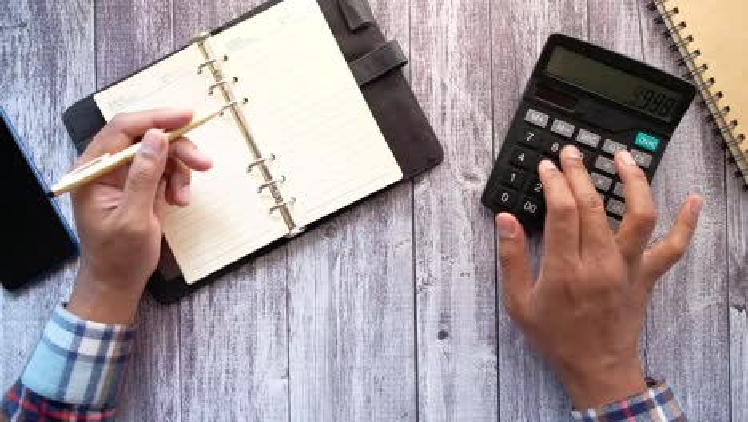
Query: From the camera, how far is the blue checked shirt cuff at 79,362?
Result: about 33.4 in
Query: From the camera, how far is the spot at pixel 346,45?
Result: about 34.5 in
Query: From the camera, how far is the gold pen at 115,160?
Result: about 31.6 in
Query: From the camera, how far is the notebook spiral binding at 245,130?
Result: about 34.3 in
Query: From the camera, how far is the black calculator at 585,122?
Result: about 33.7 in
